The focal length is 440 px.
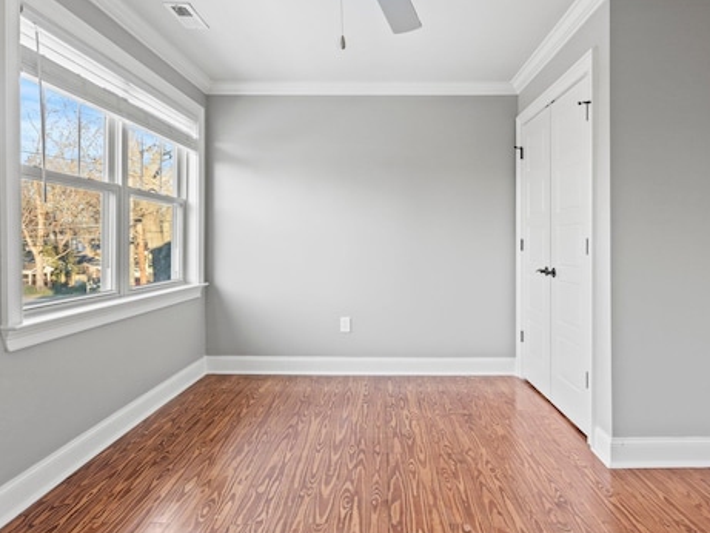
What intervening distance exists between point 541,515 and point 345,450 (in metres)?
1.03

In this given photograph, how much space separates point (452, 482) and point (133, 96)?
2.89 m

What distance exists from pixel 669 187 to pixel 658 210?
0.43 feet

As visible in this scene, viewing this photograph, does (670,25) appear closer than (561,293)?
Yes

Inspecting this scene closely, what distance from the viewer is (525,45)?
9.60ft

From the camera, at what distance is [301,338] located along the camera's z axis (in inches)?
154

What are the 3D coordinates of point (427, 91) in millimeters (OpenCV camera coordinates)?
(628, -1502, 3696)

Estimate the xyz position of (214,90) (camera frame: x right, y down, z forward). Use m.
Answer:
(-1.19, -1.52, 3.82)

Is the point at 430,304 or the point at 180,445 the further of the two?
the point at 430,304

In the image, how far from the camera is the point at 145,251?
324 cm

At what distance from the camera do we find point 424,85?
12.1ft

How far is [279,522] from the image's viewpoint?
1.89 metres

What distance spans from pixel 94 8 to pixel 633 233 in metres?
3.08

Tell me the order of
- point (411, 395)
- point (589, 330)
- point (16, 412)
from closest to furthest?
point (16, 412) → point (589, 330) → point (411, 395)

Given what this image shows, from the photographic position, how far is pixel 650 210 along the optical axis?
218 centimetres

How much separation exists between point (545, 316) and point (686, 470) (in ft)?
3.91

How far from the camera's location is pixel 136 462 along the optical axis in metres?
2.42

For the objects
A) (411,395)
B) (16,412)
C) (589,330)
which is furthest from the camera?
(411,395)

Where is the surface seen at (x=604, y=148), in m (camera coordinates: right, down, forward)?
(1.32, -0.62, 2.23)

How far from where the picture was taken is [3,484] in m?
1.95

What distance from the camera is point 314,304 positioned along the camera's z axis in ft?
12.8

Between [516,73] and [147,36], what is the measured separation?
2692 mm

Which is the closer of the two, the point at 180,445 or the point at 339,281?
the point at 180,445
